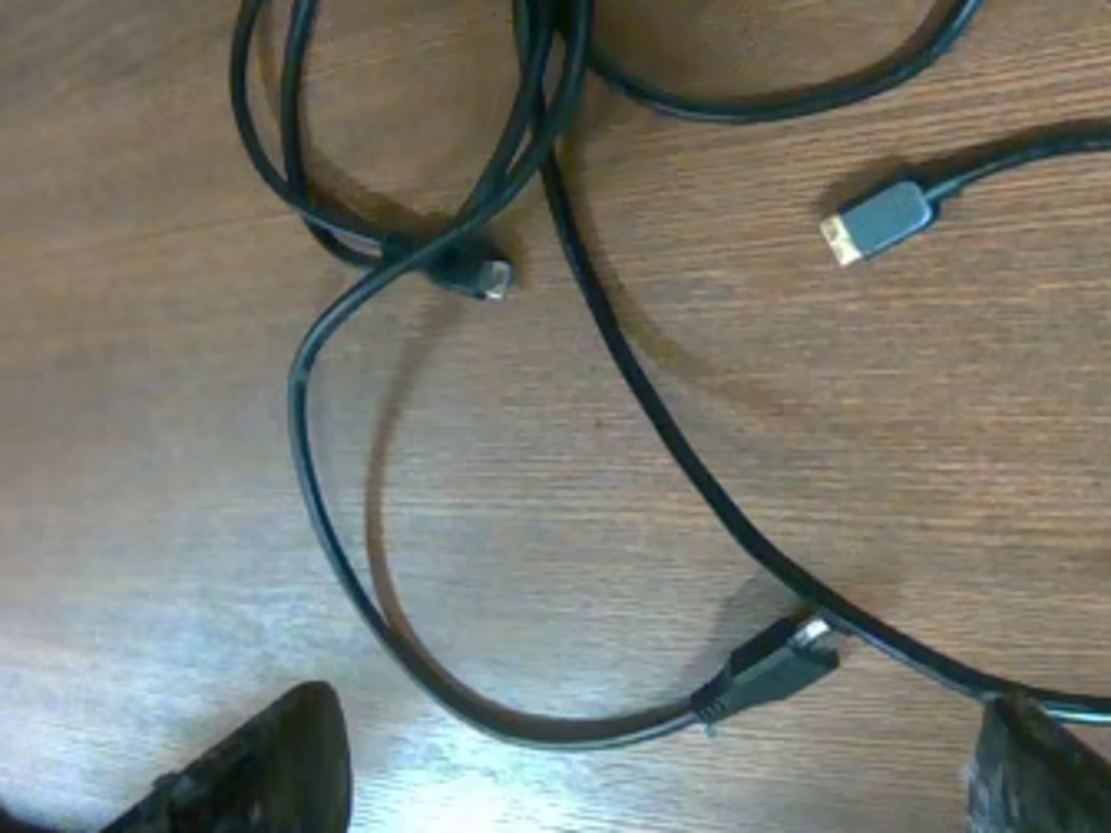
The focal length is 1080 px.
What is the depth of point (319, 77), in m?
0.361
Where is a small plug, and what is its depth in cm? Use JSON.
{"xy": [894, 209], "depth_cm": 26.4}
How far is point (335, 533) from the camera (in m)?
0.370
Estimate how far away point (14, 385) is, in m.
0.454
